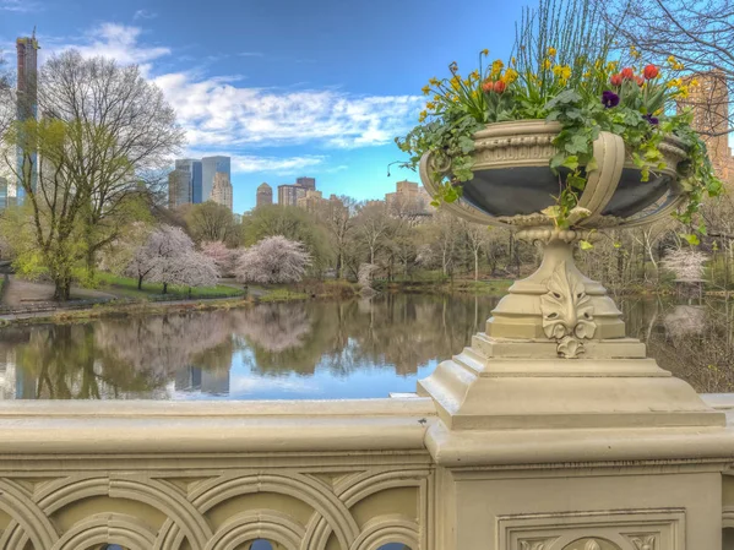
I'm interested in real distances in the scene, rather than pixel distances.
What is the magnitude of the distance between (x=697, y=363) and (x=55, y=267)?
2308 centimetres

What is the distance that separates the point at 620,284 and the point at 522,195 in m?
11.0

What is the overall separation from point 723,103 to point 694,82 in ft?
13.8

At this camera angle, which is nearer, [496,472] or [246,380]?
[496,472]

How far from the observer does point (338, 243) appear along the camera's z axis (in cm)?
4166

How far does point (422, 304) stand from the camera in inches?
1213

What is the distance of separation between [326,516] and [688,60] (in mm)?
5298

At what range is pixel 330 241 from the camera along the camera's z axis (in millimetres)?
41347

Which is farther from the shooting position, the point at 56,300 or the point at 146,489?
the point at 56,300

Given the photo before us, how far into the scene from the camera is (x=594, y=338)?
4.41 feet

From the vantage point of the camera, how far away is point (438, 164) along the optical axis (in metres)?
1.45

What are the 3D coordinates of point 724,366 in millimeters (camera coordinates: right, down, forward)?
(4254, 1093, 6241)

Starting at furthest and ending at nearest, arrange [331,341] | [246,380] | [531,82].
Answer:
1. [331,341]
2. [246,380]
3. [531,82]

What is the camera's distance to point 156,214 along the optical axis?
2565cm

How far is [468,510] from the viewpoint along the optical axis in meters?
1.18

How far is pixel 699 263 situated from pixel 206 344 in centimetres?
1762

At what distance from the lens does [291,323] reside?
2329 cm

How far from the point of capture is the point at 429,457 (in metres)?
1.26

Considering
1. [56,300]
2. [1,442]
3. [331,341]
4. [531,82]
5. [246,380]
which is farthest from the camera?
[56,300]

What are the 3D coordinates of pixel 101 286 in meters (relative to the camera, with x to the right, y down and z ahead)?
(-13.52, 0.56, 26.74)

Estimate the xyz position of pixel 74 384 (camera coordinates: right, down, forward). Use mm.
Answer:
(-7072, 2634, 12696)

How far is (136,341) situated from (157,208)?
9616 millimetres

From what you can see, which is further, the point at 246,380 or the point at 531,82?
the point at 246,380
